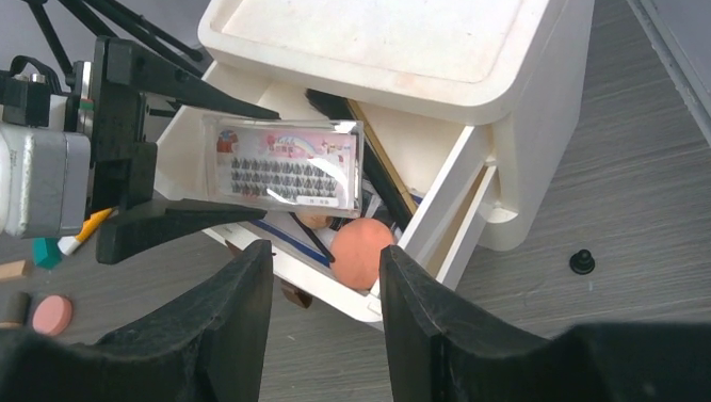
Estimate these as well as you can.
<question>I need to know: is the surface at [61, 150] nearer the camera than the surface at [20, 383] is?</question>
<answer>Nope.</answer>
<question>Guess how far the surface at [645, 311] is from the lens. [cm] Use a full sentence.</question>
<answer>The surface at [645, 311] appears at a camera distance of 41.3 cm.</answer>
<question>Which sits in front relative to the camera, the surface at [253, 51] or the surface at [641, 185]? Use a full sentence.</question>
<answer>When the surface at [253, 51] and the surface at [641, 185] are compared by distance to the camera, the closer is the surface at [253, 51].</answer>
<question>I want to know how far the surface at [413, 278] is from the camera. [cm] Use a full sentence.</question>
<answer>From where the picture was taken, the surface at [413, 278] is about 11.0 cm away.</answer>
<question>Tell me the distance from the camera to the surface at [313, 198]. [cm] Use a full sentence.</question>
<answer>By my estimate, the surface at [313, 198] is 30.6 cm from the camera.</answer>
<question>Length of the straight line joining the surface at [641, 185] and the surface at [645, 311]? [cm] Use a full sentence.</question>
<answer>As the crow flies, the surface at [641, 185] to the surface at [645, 311] is 12.5 cm.</answer>
